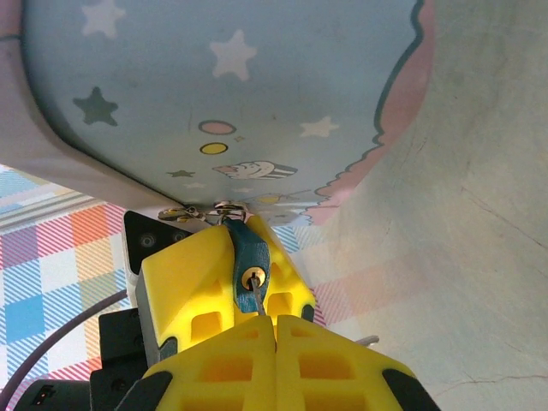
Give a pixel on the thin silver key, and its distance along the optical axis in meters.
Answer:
(259, 301), 0.108 meters

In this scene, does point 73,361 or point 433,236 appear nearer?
point 433,236

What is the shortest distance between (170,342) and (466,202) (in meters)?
0.109

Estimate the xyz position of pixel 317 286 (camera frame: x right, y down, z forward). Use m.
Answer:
(0.084, 0.142, 0.598)

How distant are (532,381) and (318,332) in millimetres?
87

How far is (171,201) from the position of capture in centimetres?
11.3

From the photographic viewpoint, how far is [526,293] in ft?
0.331

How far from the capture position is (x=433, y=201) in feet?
0.449

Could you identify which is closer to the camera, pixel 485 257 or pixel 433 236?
pixel 485 257

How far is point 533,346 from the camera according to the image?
0.345 feet

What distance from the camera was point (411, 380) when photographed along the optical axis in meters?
0.059

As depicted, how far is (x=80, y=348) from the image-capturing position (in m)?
0.735

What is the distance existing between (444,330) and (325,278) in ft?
1.056

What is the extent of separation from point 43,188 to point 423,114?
877 millimetres

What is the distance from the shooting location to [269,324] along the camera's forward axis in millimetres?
83

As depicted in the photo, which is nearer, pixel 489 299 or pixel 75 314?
pixel 489 299

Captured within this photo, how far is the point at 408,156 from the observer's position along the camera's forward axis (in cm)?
14.5

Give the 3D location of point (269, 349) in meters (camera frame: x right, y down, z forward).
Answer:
(0.000, 0.030, 0.071)
